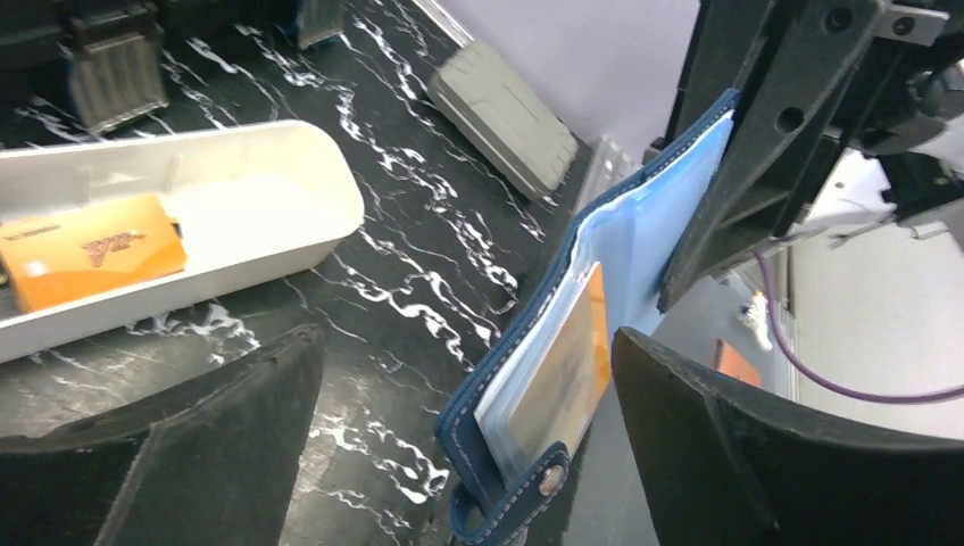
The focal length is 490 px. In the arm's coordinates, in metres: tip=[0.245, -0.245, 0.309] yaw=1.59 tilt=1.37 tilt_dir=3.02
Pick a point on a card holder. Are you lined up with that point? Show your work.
Card holder: at (624, 232)
Where the gripper would land, going straight down: (246, 441)
Gap right in the picture ≈ 0.035 m
Gap up in the picture ≈ 0.030 m
Picture right, in the arm's axes = (cos(yaw), sin(yaw)) = (cos(1.59), sin(1.59)) = (-0.019, 1.000)
Picture up, in the arm's axes = (-sin(yaw), cos(yaw)) = (-1.000, -0.019)
Move = gap right × picture right + gap up × picture up = 0.035 × (-0.019, 1.000) + 0.030 × (-1.000, -0.019) = (-0.031, 0.034) m
Goal = tip + move = (0.245, -0.245) + (-0.031, 0.034) = (0.214, -0.211) m
Length of the move = √((-0.031)² + 0.034²) = 0.046 m
Lined up (within 0.02 m)? 0.046 ≥ 0.02, so no
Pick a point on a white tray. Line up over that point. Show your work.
White tray: at (252, 182)
Where the gripper would land, going straight down: (246, 441)
Gap right in the picture ≈ -0.037 m
Gap up in the picture ≈ 0.216 m
Picture right, in the arm's axes = (cos(yaw), sin(yaw)) = (cos(1.59), sin(1.59)) = (-0.019, 1.000)
Picture up, in the arm's axes = (-sin(yaw), cos(yaw)) = (-1.000, -0.019)
Move = gap right × picture right + gap up × picture up = -0.037 × (-0.019, 1.000) + 0.216 × (-1.000, -0.019) = (-0.215, -0.041) m
Goal = tip + move = (0.245, -0.245) + (-0.215, -0.041) = (0.030, -0.286) m
Length of the move = √((-0.215)² + (-0.041)²) = 0.219 m
Lined up before moving (within 0.02 m)? 0.219 ≥ 0.02, so no
